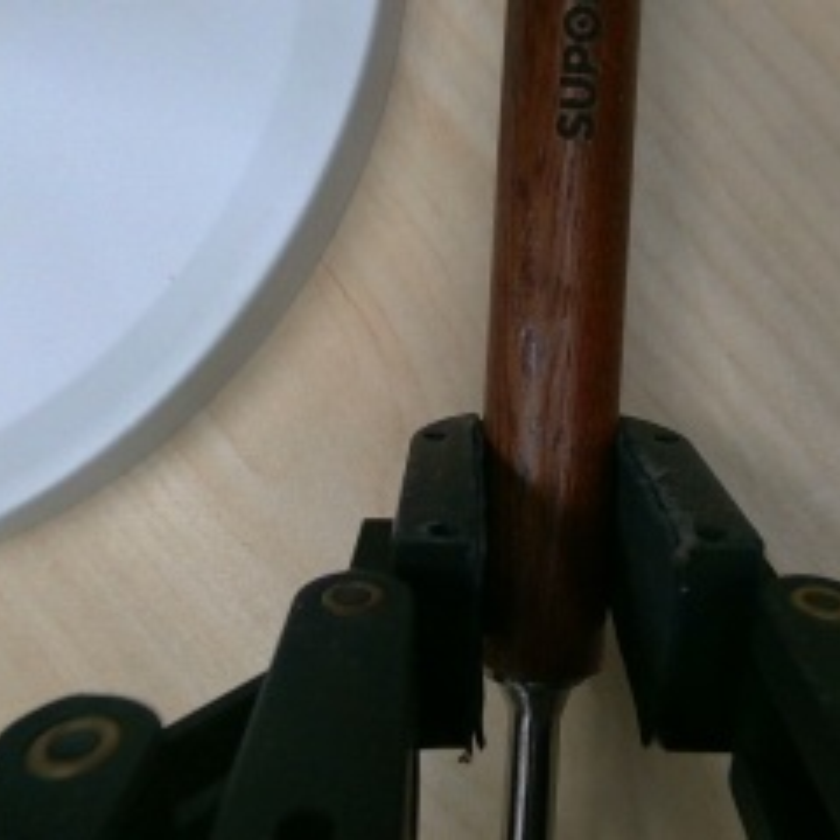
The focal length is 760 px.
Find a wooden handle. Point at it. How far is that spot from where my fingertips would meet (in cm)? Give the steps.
Where the fingertips would meet: pixel (528, 464), depth: about 11.2 cm
Wooden handle: pixel (561, 330), depth: about 8.3 cm
Ahead = object depth - fingertip depth = 8.3 - 11.2 = -2.9 cm
Right of the fingertips: about 0.1 cm
Down from the fingertips: about -1.6 cm
Total distance = sqrt(ahead^2 + right^2 + down^2) = sqrt((-2.9)^2 + 0.1^2 + (-1.6)^2) = 3.3 cm
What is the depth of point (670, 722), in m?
0.073
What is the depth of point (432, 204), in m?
0.124
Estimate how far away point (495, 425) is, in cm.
8.8
